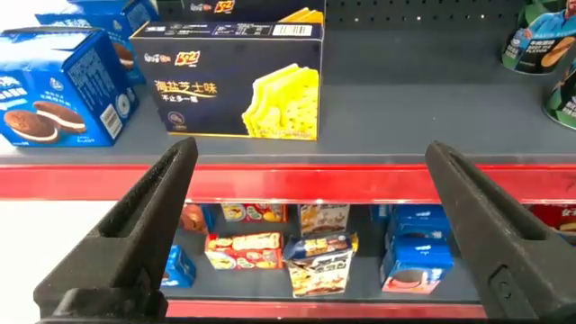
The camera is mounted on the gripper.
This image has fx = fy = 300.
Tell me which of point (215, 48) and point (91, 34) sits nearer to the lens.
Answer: point (215, 48)
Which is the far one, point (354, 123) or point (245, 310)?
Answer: point (245, 310)
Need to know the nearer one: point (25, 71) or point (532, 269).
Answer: point (532, 269)
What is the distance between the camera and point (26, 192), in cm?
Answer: 29.1
